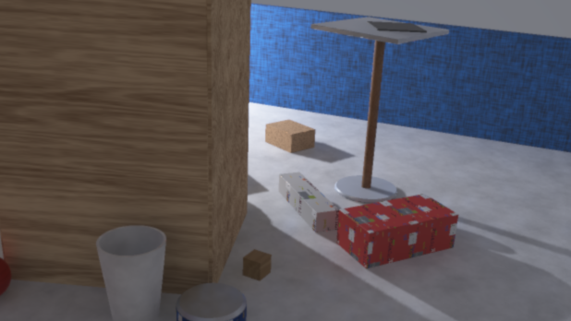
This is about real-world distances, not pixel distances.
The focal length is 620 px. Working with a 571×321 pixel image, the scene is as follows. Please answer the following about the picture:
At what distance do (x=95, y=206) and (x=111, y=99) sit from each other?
145 millimetres

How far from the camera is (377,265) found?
914mm

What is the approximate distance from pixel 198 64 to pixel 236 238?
35.5 cm

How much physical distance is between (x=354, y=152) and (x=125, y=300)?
29.75 inches

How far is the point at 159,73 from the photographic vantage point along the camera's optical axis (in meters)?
0.727

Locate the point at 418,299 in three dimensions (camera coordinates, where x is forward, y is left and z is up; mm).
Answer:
(834, -183, -192)

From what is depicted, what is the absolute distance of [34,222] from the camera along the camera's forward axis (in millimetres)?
817

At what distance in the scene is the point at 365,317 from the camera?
0.791 metres

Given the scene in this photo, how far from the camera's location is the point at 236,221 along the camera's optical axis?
0.969 meters

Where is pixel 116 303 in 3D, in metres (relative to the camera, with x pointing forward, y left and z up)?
(0.746, 0.200, -0.170)

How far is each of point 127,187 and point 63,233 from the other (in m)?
0.115

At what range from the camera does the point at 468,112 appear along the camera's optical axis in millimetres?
1517

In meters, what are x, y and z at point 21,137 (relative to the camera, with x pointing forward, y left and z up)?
(0.777, 0.321, 0.027)

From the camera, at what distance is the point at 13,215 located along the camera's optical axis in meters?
0.817

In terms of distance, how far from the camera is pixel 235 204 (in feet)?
3.111

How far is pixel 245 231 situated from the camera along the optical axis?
39.70 inches
